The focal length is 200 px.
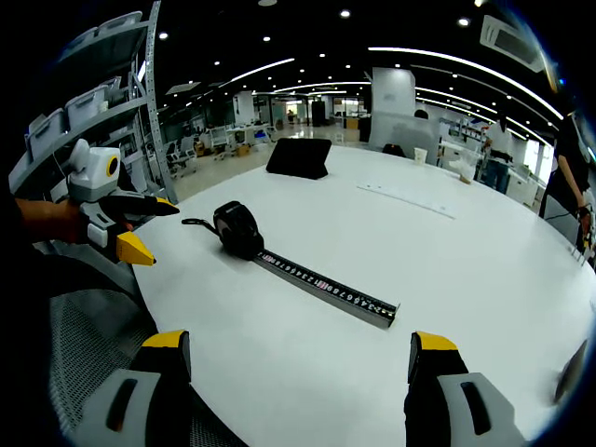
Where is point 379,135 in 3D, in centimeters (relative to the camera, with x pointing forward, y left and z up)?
(106.1, -50.2, 64.1)

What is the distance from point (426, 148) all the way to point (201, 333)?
127.2 cm

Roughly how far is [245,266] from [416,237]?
0.33 meters

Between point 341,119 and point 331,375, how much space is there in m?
5.61

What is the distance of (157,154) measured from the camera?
2.403 feet

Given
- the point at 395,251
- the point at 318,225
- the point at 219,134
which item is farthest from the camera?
the point at 219,134

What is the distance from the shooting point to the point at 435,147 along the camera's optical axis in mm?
856

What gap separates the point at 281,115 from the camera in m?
4.73

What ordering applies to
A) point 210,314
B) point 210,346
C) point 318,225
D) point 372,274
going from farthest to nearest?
point 318,225 → point 372,274 → point 210,314 → point 210,346

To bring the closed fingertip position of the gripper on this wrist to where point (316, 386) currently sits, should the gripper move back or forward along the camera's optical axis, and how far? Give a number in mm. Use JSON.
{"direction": "forward", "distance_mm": 34}

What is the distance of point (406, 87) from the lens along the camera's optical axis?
9.664ft

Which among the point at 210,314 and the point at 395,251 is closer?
the point at 210,314

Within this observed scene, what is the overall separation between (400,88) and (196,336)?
5.01m

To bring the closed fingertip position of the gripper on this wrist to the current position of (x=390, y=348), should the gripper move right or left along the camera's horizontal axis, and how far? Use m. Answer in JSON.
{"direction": "right", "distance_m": 0.101}

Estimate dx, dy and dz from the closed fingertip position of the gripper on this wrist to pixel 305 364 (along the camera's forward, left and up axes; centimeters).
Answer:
(5.4, -0.2, -7.6)

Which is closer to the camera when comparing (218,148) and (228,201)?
(228,201)

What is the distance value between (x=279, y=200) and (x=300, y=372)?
1.299 feet

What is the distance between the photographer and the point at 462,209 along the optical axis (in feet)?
1.46

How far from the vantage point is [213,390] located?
0.488 ft

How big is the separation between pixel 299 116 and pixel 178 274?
5.52 m

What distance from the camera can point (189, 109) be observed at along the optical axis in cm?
423.6

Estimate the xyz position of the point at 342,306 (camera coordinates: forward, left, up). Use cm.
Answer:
(23.7, -5.4, -9.0)

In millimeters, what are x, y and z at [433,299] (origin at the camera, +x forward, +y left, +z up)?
(231, -196, -92)

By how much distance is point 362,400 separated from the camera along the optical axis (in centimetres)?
14.0

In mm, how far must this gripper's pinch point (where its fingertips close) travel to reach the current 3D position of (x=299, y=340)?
98

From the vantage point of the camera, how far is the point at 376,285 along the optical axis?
0.26m

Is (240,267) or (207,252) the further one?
(207,252)
